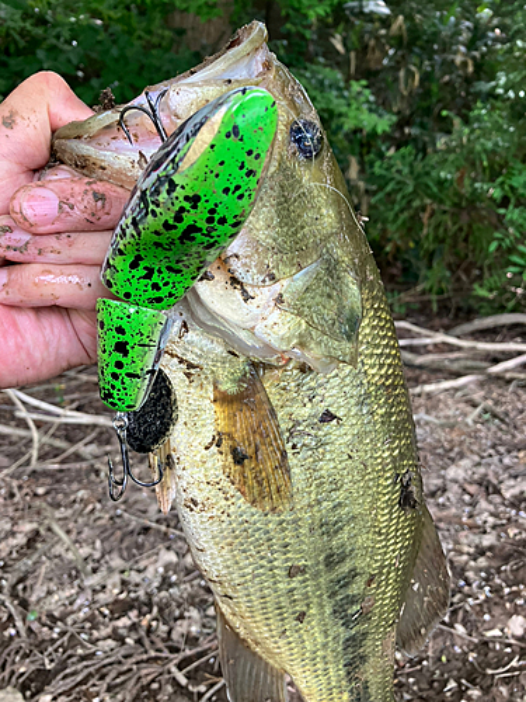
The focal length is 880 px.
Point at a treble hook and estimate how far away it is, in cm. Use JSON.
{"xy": [125, 462], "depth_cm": 36.9}
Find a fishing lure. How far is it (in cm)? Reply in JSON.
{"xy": [176, 239], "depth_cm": 28.7}
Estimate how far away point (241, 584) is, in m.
0.421
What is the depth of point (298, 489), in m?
0.397
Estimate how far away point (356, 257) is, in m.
0.368
